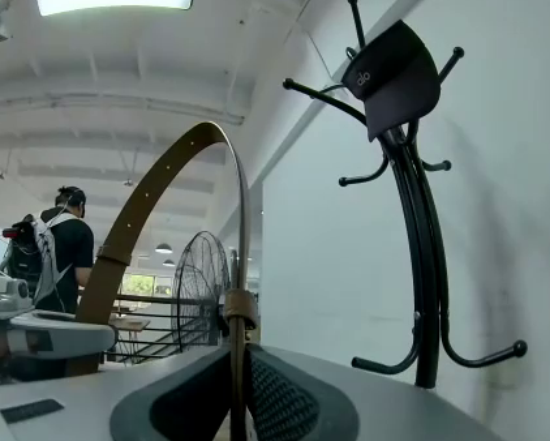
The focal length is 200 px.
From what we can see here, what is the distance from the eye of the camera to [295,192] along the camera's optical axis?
127.2 centimetres

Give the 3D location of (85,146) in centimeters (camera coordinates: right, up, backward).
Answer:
(-324.0, 145.4, -245.1)

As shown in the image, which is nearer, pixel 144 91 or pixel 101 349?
pixel 101 349

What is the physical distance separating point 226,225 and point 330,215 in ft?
7.51

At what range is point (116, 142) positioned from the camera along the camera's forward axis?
2584 millimetres

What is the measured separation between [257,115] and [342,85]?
188.8cm

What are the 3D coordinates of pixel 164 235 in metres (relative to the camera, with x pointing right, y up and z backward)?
(-2.722, -0.326, -4.383)

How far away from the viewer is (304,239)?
1.08 meters

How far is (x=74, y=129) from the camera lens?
223.3 cm

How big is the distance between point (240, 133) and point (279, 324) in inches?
101.36

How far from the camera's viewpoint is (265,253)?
1.52m

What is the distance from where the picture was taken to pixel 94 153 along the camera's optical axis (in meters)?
2.71

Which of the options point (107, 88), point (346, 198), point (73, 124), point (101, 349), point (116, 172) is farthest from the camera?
point (116, 172)

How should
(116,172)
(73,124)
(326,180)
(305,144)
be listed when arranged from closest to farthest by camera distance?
(326,180), (305,144), (73,124), (116,172)

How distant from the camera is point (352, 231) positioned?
78.9 centimetres

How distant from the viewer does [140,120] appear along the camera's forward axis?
2490mm

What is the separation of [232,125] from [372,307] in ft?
9.53

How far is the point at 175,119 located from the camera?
2.60 m

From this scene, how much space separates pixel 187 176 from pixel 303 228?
3.54 metres

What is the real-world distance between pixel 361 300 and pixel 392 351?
0.681 ft

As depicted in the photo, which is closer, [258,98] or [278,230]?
[278,230]

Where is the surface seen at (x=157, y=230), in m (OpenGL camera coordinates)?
(-2.874, -0.184, -4.270)

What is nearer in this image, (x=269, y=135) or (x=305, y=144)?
(x=305, y=144)
